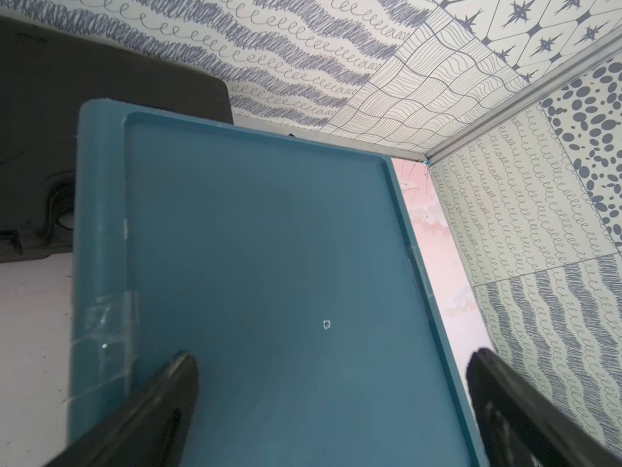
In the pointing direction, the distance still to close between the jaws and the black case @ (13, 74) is 19.2 centimetres.
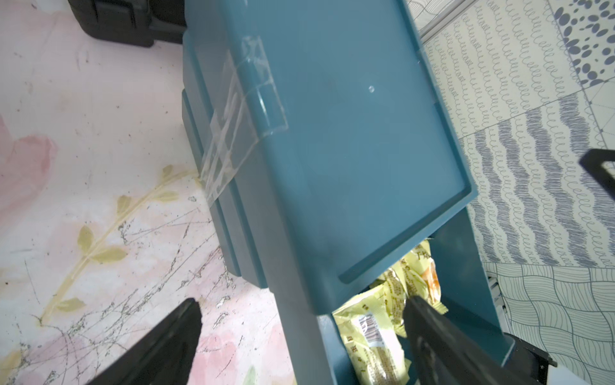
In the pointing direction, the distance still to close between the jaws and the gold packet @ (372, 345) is 3.6 centimetres.
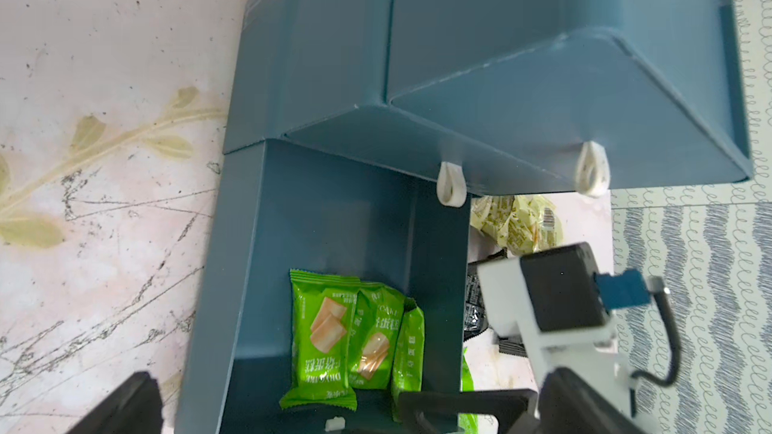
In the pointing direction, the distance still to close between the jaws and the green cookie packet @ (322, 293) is 15.1 centimetres.
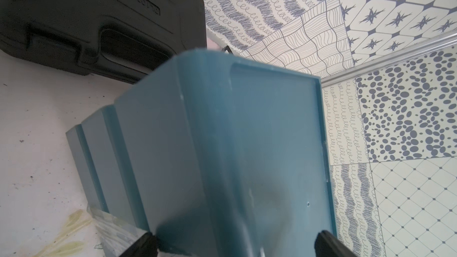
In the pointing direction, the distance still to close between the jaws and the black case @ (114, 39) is 18.0 centimetres.
